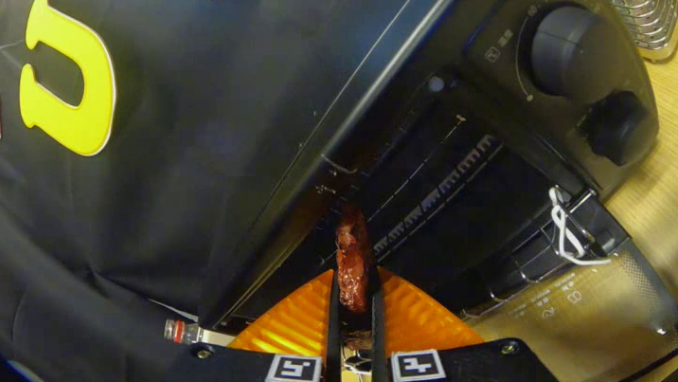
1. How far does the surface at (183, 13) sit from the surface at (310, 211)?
40.5 cm
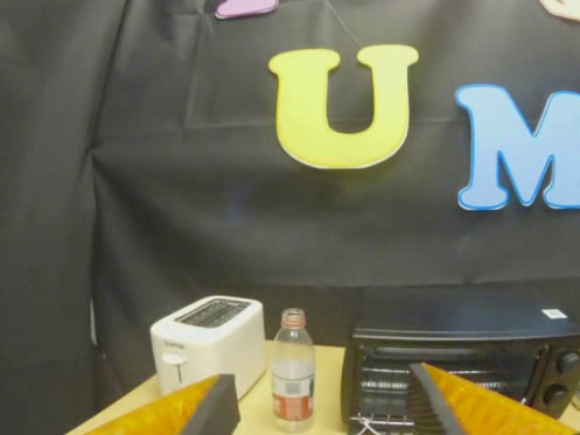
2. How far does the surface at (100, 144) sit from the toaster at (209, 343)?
73.3 cm
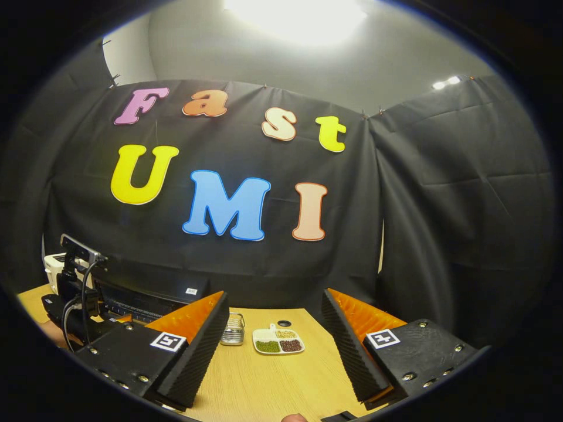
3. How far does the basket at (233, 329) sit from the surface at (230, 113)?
99.5 cm
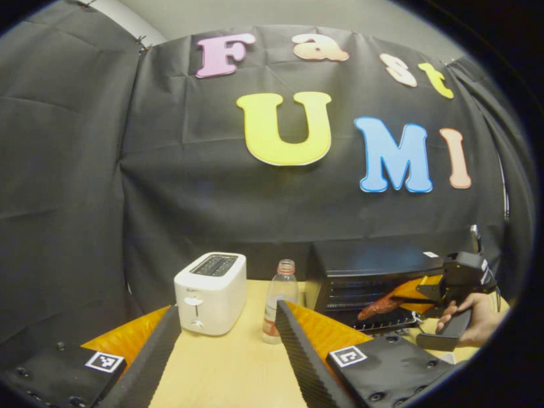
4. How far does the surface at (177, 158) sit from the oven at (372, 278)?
75.5 cm
